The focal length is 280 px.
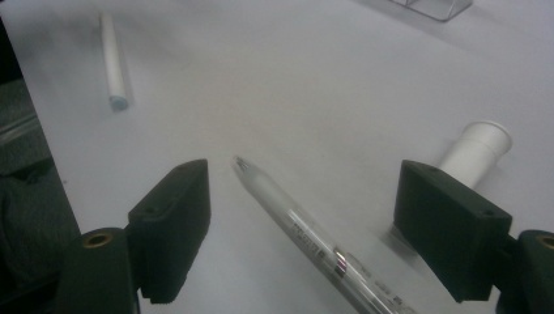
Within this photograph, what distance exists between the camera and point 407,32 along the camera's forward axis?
0.267 m

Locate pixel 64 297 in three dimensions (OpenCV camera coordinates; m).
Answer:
(-0.037, 0.025, 0.049)

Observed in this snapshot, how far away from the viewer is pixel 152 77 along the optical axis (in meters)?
0.247

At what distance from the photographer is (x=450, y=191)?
7.8 centimetres

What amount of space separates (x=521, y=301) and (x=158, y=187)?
91mm

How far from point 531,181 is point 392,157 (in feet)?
0.267

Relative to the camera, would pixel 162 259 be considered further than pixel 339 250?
No

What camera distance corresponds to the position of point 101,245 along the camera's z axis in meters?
0.062

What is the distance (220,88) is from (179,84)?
0.036m

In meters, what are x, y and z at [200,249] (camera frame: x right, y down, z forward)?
(-0.043, 0.051, 0.160)

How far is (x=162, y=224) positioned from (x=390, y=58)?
0.243m

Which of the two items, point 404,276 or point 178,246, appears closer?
point 178,246

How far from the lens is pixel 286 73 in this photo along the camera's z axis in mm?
241

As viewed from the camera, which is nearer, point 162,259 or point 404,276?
point 162,259

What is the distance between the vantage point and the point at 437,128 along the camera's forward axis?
19.9 cm

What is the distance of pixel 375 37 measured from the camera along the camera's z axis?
26.4 centimetres

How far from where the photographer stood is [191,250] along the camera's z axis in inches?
3.24
